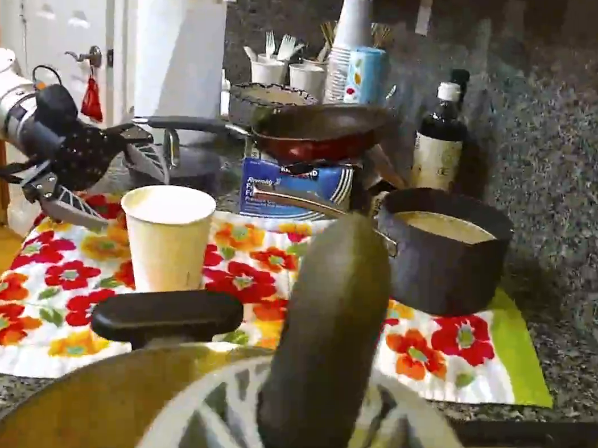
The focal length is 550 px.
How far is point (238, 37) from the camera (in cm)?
154.1
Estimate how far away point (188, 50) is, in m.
0.919
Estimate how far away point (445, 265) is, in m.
0.559
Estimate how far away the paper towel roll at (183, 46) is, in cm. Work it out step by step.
Real size: about 15.2 cm
Edge pixels: (136, 45), (224, 48)
Size in the image = sqrt((224 - 136)^2 + (48 - 45)^2) = 88 px
Distance = focal length * real size / size in the image = 550 * 15.2 / 88 = 95.0 cm
